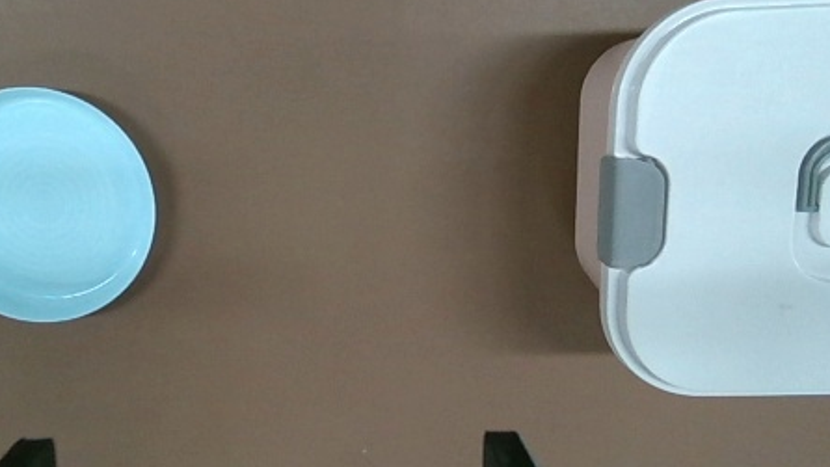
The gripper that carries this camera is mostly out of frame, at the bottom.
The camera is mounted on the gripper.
**Question:** In a straight line, how far is the box at (763, 190) from the fingertips?
**Answer:** 35.7 centimetres.

